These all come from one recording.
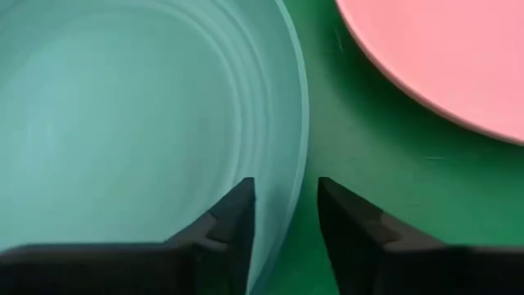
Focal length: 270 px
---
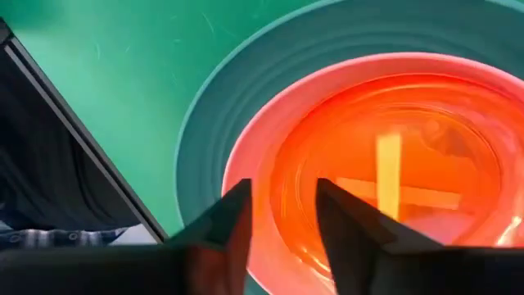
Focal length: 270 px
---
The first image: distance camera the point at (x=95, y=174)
Maybe 14 cm.
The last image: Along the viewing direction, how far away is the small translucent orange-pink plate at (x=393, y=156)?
It's 16 cm away.
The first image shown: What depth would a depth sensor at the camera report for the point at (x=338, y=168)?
Somewhere near 13 cm.
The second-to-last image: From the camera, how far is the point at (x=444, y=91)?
Looks like 12 cm.
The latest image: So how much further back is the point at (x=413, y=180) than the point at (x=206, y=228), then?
About 10 cm further away.
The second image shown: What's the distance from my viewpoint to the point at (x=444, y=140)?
15 cm.
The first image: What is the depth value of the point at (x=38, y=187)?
Estimated at 14 cm.
